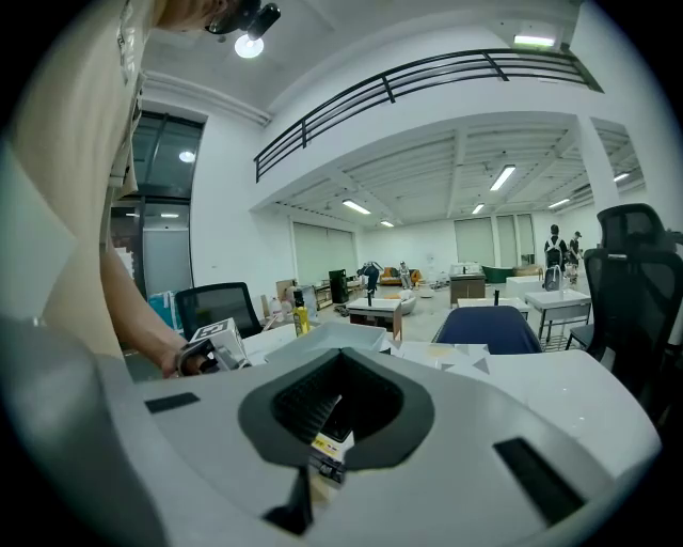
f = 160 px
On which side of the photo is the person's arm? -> The person's arm is on the left side.
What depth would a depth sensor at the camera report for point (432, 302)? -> 12.9 ft.
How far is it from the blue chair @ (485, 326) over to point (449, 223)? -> 20.8 ft.
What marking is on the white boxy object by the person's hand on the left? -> It has a black square-shaped marking on its white surface.
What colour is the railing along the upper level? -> Black
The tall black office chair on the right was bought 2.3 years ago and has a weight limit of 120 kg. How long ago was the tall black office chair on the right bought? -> It was bought 2.3 years ago.
